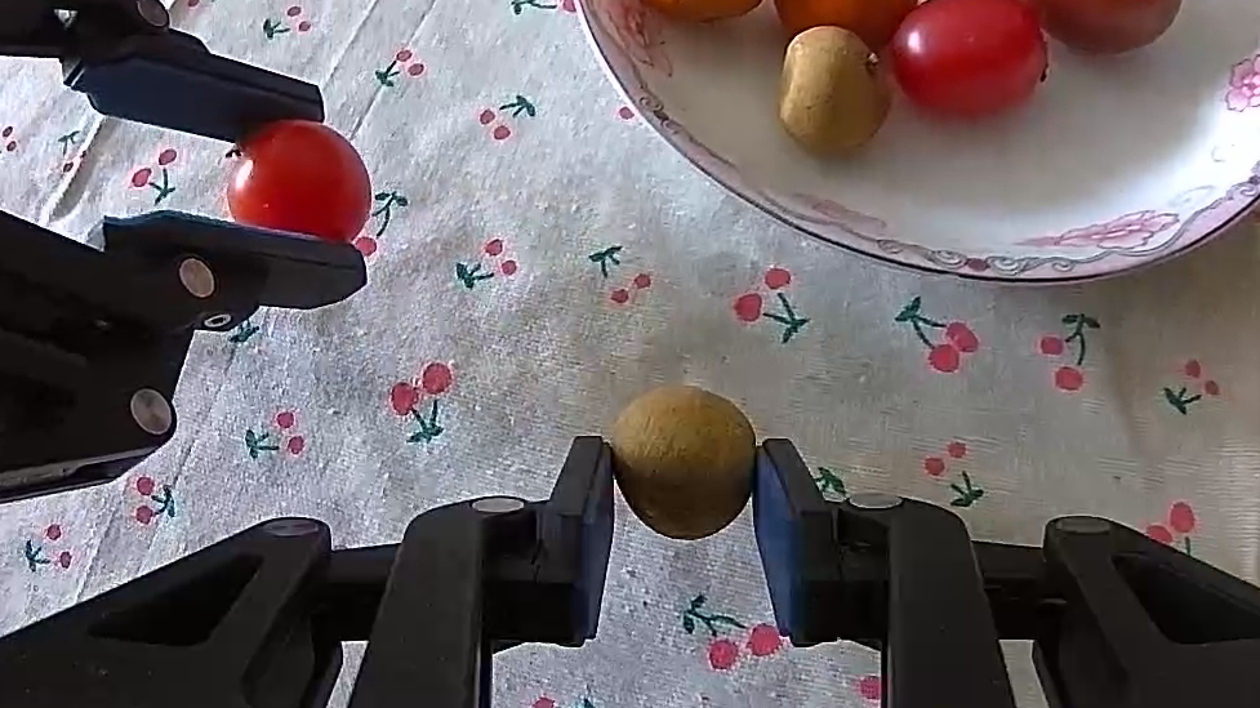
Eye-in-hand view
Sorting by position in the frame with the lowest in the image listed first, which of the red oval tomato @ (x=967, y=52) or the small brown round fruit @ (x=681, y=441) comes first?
The small brown round fruit.

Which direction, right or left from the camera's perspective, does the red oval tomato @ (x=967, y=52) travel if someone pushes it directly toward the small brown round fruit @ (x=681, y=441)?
Left.

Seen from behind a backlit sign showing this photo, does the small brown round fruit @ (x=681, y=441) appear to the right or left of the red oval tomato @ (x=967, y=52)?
Right.

